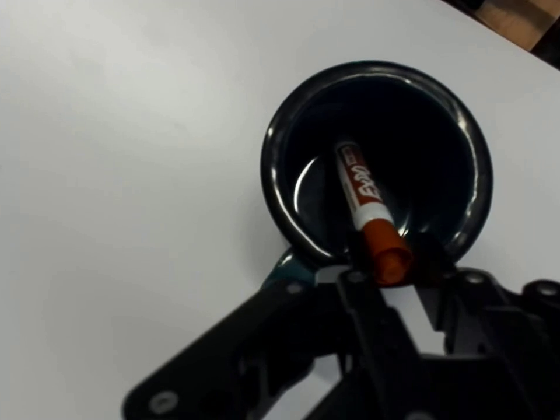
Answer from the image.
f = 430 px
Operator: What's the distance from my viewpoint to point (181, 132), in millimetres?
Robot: Point (181, 132) sits about 284 millimetres away.
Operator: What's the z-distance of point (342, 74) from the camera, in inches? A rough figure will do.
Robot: It's 8 inches away.
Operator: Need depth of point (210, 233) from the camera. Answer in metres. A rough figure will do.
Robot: Maybe 0.27 metres.
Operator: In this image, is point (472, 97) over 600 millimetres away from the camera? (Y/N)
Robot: N
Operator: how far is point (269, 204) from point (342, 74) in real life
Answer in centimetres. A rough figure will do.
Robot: roughly 7 centimetres
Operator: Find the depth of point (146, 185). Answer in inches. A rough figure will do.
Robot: Depth: 11 inches.
